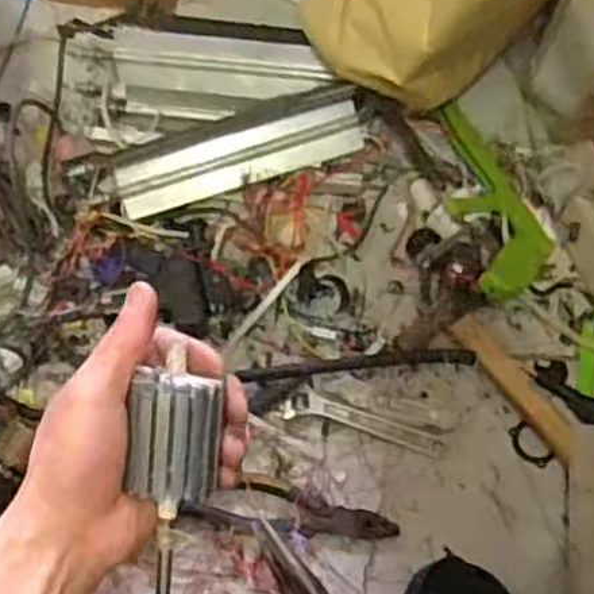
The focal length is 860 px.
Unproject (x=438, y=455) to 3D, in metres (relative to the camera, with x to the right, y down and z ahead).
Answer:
(0.137, 0.155, 0.833)

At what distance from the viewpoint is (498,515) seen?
811 mm

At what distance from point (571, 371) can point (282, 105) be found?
40.2 cm

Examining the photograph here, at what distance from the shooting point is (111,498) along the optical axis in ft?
1.327

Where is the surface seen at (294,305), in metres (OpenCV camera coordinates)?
(-0.002, 0.010, 0.890)

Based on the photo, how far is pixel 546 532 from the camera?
2.615ft

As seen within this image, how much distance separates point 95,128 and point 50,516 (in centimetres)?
62.9

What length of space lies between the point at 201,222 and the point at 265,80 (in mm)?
205

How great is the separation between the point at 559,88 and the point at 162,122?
40.7 centimetres

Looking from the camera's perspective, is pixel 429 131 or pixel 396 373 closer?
pixel 396 373

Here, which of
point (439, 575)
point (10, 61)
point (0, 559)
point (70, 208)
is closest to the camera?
point (0, 559)

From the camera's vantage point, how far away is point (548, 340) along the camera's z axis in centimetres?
88.2

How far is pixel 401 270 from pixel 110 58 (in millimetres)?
406

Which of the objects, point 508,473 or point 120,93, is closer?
point 508,473

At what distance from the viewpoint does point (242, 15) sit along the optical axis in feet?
3.492

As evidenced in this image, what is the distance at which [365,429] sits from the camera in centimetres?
83.7

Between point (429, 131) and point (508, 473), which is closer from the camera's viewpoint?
point (508, 473)

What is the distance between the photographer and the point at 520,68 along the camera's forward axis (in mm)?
1022

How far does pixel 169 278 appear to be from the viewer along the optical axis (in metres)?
0.865

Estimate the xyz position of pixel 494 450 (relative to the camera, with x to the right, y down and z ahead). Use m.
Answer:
(0.192, 0.149, 0.832)

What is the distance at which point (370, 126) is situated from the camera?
95.3cm

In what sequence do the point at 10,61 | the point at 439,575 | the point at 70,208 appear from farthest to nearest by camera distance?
1. the point at 10,61
2. the point at 70,208
3. the point at 439,575

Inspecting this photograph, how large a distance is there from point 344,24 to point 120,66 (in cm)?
30.4
